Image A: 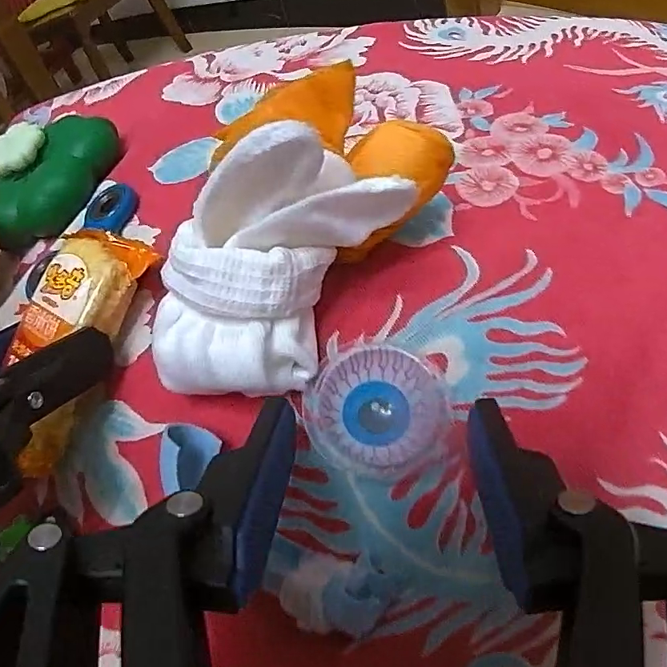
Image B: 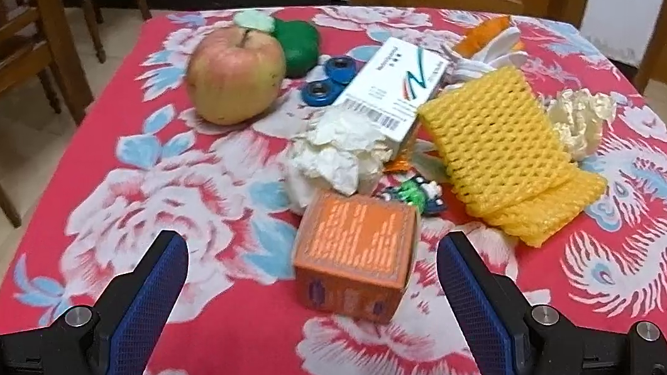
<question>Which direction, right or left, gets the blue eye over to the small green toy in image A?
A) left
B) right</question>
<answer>A) left</answer>
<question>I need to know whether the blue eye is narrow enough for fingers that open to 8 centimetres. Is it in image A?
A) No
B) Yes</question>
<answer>B) Yes</answer>
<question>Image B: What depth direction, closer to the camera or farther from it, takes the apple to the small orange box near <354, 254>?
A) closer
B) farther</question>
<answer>A) closer</answer>
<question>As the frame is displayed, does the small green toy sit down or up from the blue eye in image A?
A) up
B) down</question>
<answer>A) up</answer>
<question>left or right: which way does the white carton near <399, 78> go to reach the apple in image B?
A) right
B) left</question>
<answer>B) left</answer>
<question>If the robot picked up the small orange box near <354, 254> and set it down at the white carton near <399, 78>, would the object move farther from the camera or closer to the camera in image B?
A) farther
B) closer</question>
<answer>A) farther</answer>
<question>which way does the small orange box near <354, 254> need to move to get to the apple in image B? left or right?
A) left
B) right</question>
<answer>A) left</answer>
